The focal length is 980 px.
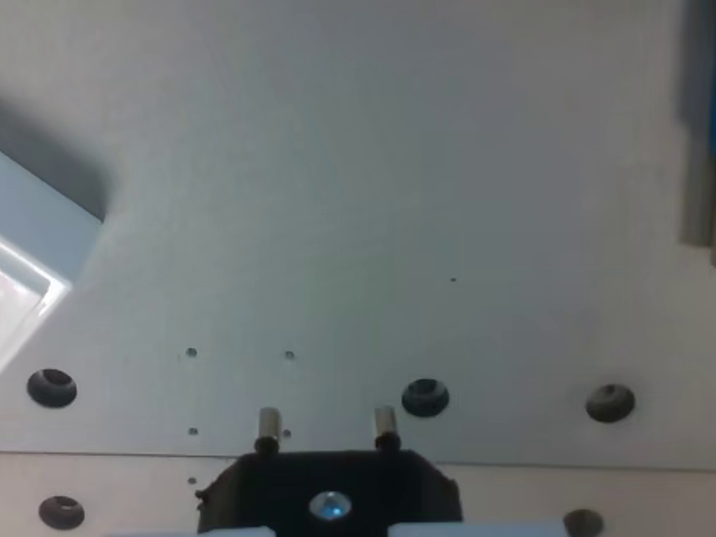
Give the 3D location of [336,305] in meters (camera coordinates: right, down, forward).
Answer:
(-0.008, 0.013, 0.355)

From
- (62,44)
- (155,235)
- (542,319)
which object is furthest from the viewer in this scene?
(542,319)

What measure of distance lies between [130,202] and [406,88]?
9.7 centimetres

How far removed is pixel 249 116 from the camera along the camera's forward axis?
321 millimetres

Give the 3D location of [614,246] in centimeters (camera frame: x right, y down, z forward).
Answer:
(8.7, -0.8, 35.1)

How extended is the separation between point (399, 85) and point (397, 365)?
0.105 m

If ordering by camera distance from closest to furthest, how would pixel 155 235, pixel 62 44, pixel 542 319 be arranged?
pixel 62 44
pixel 155 235
pixel 542 319

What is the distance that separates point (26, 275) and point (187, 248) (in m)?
0.065

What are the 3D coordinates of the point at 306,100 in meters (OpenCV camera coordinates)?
(-0.016, -0.053, 0.319)

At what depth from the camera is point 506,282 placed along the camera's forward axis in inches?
13.95

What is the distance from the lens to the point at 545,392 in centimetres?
37.8

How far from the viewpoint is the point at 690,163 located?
0.338 meters

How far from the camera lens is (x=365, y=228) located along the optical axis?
0.341 m

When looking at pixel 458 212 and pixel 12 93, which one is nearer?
pixel 12 93

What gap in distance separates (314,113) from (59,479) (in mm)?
176

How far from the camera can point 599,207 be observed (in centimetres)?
34.3

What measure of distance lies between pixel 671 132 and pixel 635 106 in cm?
1.6

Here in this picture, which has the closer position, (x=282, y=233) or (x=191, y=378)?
(x=282, y=233)

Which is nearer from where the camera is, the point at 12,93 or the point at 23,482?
the point at 12,93

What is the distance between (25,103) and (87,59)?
25 millimetres

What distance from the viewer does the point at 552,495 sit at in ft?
1.316

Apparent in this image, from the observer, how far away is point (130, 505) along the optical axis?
39.1 centimetres

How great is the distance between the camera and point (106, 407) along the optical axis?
369 mm
